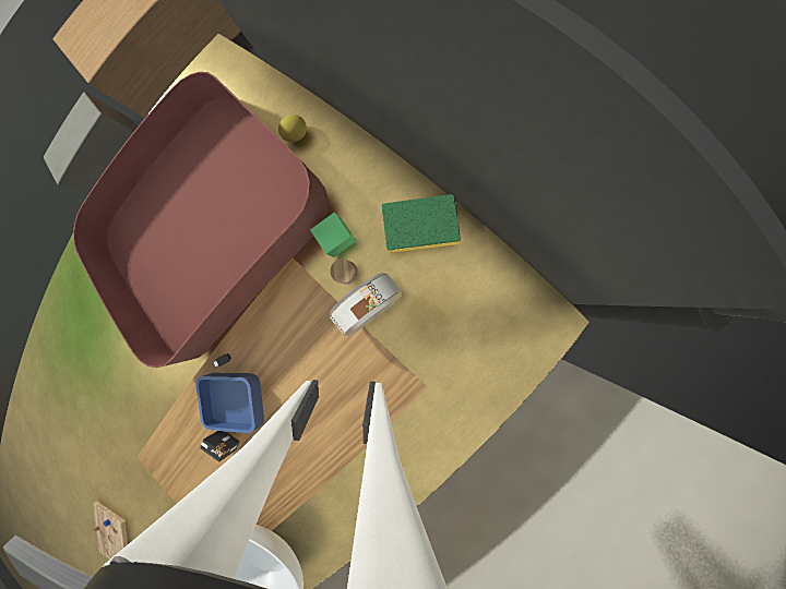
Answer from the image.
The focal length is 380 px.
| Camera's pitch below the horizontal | 84 deg |
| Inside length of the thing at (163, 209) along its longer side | 343mm |
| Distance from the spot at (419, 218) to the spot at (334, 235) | 105mm |
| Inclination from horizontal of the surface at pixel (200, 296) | 0 deg |
